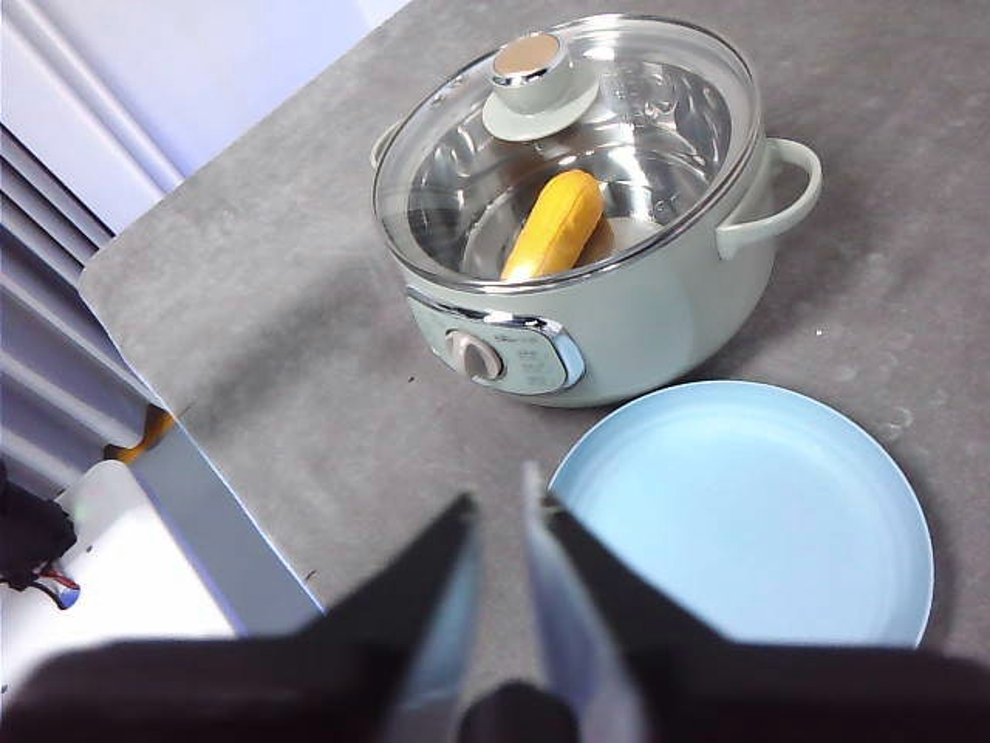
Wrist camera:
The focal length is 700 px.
Along the horizontal axis of the image, is the plate seen at x=741, y=519 left or right of the corn?
=> right
moving the gripper 0.15 m forward: do the fingertips end up short of the corn? Reply YES or NO.
=> YES
In this photo, which way must the plate seen at x=741, y=519 travel vertically to reach the corn: up or down?
=> up
